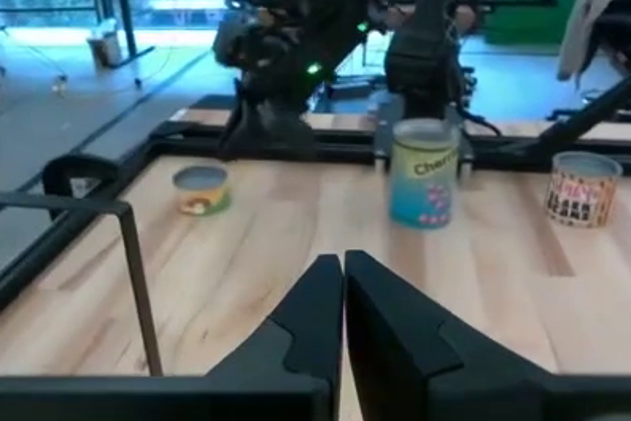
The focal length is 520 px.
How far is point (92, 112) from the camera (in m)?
3.305
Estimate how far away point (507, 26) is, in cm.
356.1
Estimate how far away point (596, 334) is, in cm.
39.5
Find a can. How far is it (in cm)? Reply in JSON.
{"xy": [425, 140], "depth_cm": 49.8}
